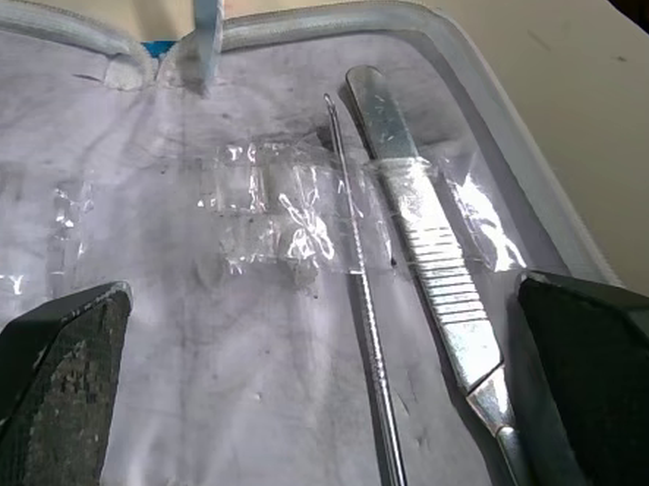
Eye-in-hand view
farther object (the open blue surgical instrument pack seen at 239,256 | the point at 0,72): point at 0,72
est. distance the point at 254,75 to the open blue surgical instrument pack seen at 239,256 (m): 0.059
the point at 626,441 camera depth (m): 0.074
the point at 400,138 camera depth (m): 0.131
